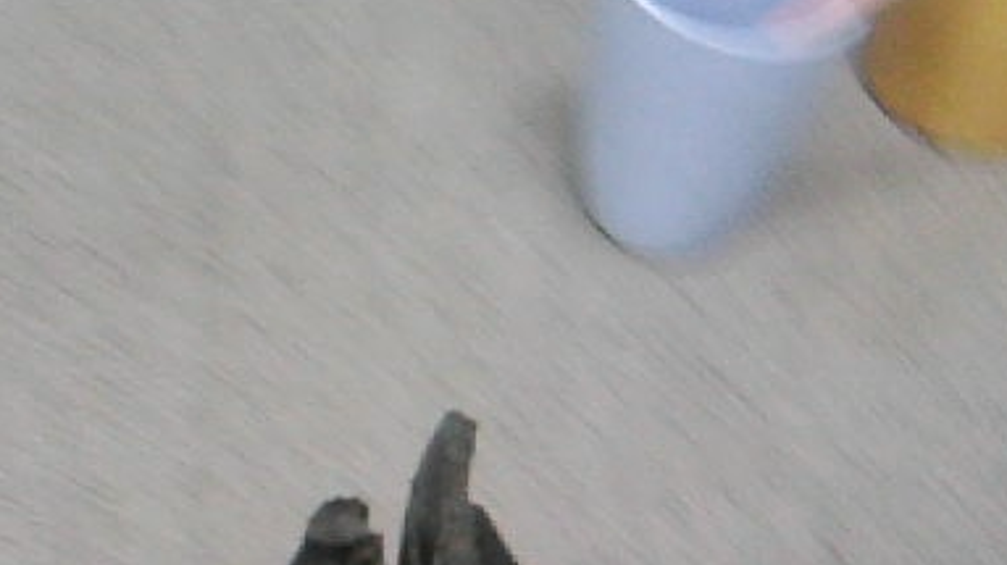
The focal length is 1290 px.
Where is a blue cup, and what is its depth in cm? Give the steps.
Position in the image: (695, 98)
Edge pixels: (589, 54), (836, 60)
Size in pixels = sqrt((836 - 589)**2 + (60 - 54)**2) = 247 px
Real size ~ 7.4 cm
Distance = focal length * real size / size in pixels = 1290 * 7.4 / 247 = 38.6 cm
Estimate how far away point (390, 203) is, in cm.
45.8
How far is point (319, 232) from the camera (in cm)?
44.8
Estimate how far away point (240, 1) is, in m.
0.52
